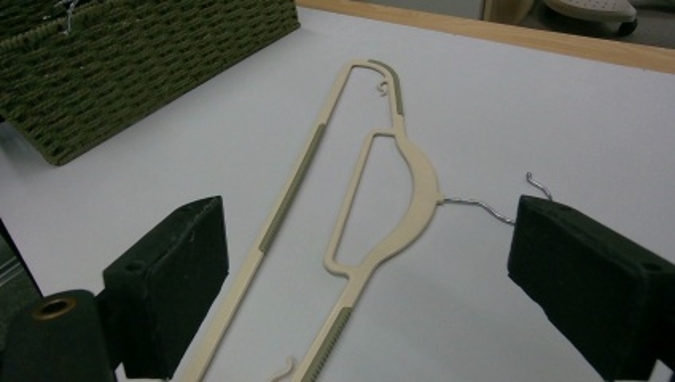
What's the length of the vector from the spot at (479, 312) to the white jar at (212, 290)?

Not in the image

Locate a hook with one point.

(492, 210)

